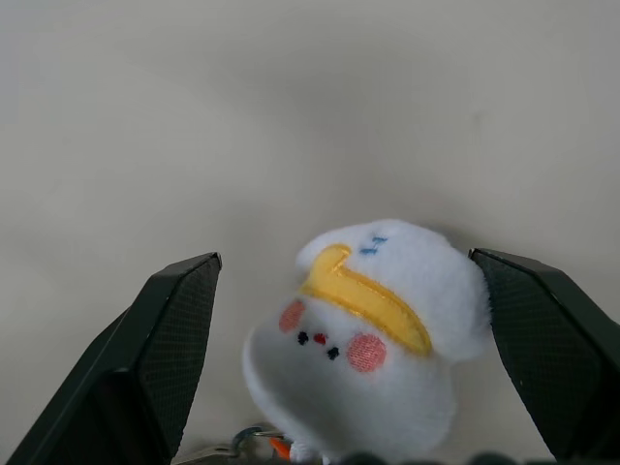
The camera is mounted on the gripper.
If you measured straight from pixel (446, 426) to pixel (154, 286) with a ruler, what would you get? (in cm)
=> 8.3 cm
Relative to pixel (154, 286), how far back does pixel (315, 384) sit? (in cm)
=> 2.1 cm
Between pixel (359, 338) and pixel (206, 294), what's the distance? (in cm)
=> 4.2 cm
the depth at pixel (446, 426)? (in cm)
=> 10.0 cm
